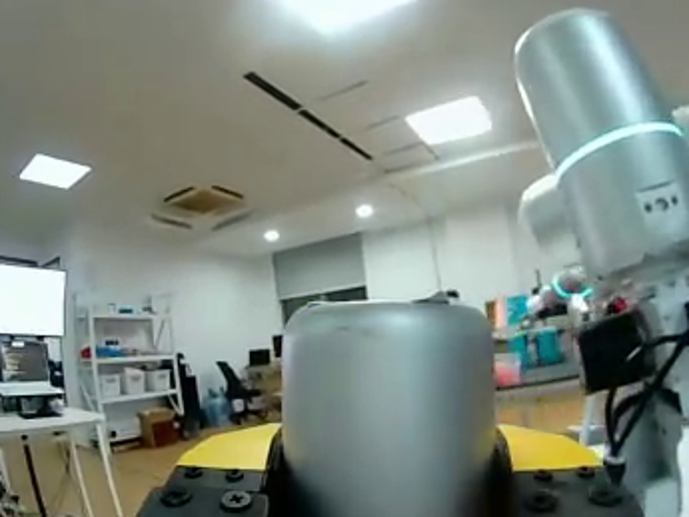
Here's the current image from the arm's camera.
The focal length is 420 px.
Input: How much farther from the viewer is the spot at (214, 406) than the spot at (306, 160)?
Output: 4.4 ft.
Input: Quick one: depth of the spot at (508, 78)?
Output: 8.8 ft.
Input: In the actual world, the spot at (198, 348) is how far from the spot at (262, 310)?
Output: 4.3 ft.
